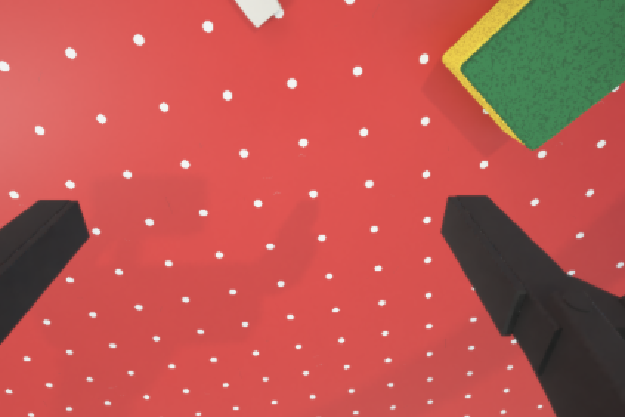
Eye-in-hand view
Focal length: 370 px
Operator: lateral offset of the sponge at (590, 14) from the gripper fingers in centimeters? Digits only. Count left as positive.
Robot: -14.5
Operator: Need the left-right offset of the spot at pixel (111, 167) wrt the fingertips. [centimeters] Digits only. Use signs: + is left.
Robot: 10.7
Operator: vertical offset, wrist-cam image, gripper line to the sponge at (590, 14)
[centimeters] Digits only. Use signs: + is up.
Robot: 5.0
